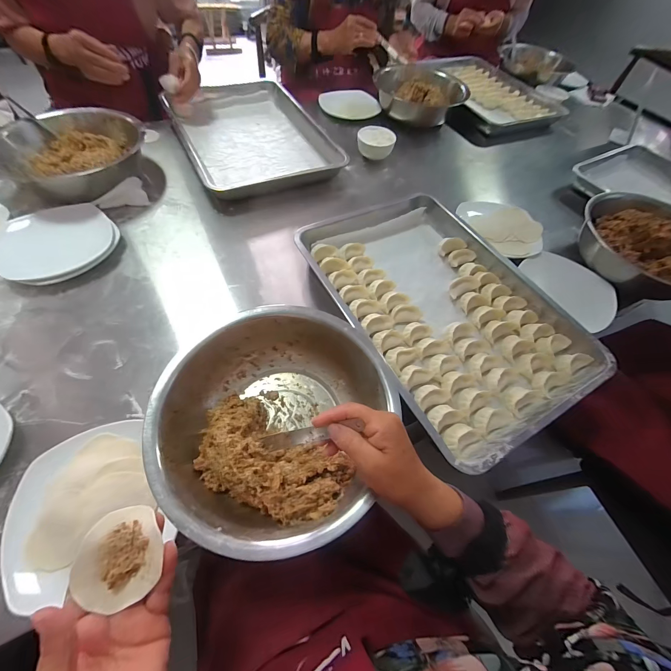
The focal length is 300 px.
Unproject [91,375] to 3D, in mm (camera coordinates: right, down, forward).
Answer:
(-359, 59, 437)

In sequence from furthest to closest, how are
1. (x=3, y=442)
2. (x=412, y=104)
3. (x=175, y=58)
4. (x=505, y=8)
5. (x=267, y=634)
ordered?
1. (x=505, y=8)
2. (x=412, y=104)
3. (x=175, y=58)
4. (x=3, y=442)
5. (x=267, y=634)

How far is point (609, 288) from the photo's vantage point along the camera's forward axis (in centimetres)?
57.0

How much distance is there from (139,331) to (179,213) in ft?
0.950

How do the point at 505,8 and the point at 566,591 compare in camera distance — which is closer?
the point at 566,591

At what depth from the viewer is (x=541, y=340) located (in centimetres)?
50.4

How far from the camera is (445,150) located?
93.8cm

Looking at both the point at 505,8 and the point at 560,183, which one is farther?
the point at 505,8

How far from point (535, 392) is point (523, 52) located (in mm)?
1460

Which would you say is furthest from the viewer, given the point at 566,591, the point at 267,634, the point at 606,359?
the point at 606,359

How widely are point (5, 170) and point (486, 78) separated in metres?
1.454

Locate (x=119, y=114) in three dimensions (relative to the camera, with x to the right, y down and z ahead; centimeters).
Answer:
(-47.1, -48.2, 64.8)

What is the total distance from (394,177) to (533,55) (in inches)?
39.00

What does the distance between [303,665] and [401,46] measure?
1.471 m

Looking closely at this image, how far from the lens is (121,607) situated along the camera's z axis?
0.235 m

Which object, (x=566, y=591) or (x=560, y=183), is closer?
(x=566, y=591)

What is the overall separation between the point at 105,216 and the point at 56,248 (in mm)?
103

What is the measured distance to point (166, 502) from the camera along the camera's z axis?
0.961 feet

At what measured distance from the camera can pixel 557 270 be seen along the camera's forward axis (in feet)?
2.009

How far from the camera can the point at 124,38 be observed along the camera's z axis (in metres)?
0.802

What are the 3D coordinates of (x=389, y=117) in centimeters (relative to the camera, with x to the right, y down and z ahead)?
(16.8, -67.2, 91.8)

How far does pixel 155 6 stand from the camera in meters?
0.774

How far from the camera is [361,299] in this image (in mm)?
519
